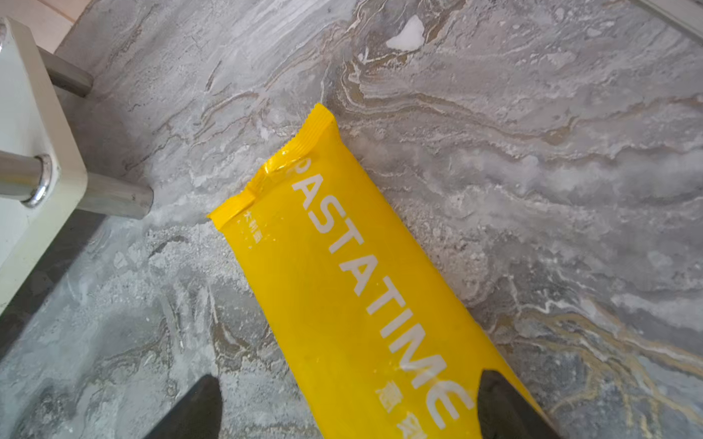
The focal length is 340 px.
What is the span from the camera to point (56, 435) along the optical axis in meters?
0.26

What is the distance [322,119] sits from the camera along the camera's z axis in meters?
0.18

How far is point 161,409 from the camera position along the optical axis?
8.55 inches

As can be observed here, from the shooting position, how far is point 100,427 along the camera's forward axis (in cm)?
23.8

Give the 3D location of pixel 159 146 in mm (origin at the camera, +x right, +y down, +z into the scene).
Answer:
(-148, -53, 255)

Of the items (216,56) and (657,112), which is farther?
(216,56)

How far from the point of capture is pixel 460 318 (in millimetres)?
136

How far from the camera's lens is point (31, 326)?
0.29 metres

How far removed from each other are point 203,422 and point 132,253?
21.4 centimetres

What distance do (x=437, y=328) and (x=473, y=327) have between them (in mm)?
15

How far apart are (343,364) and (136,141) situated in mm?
242

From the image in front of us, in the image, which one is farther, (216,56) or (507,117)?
(216,56)

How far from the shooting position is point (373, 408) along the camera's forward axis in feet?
0.45

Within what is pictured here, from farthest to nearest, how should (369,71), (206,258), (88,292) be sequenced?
(88,292), (206,258), (369,71)

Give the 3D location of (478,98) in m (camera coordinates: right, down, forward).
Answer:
(0.062, -0.056, 0.163)

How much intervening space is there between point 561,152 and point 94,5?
0.44 m

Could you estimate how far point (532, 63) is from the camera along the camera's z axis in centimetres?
15.5

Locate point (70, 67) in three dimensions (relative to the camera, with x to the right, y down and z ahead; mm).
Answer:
(-256, -130, 294)

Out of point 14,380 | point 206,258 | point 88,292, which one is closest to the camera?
point 206,258

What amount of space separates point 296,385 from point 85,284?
0.669 feet

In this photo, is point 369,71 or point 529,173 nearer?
point 529,173

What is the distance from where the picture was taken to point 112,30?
30.9cm

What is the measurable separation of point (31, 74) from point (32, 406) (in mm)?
243
